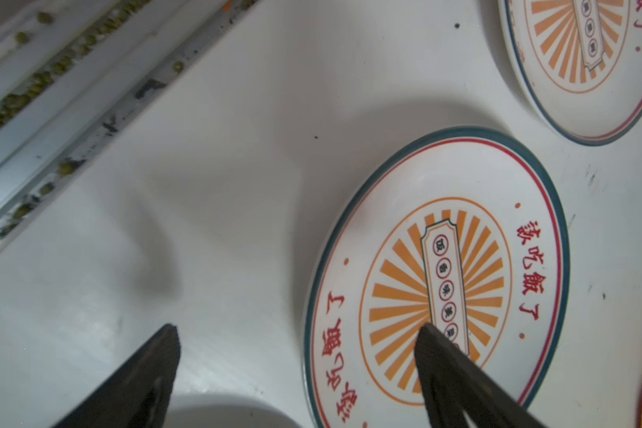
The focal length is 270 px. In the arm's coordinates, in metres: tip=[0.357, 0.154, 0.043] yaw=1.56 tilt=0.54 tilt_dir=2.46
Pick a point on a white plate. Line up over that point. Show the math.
White plate: at (462, 190)
Where the gripper would land: (269, 299)
Offset right in the image ≈ 0.108 m
Offset up in the image ≈ 0.044 m
Image right, in the arm's axes = (cos(yaw), sin(yaw)) = (cos(1.56), sin(1.56)) = (0.011, 1.000)
Image up, in the arm's axes = (-sin(yaw), cos(yaw)) = (-1.000, 0.011)
Move = offset right * image right + offset up * image up = 0.108 * (0.011, 1.000) + 0.044 * (-1.000, 0.011) = (-0.043, 0.108) m
New position = tip + move = (0.357, 0.154) + (-0.043, 0.108) = (0.314, 0.262) m
Distance to move = sqrt((-0.043)^2 + 0.108^2) = 0.116 m
Already lined up (within 0.02 m)? 0.116 >= 0.02, so no
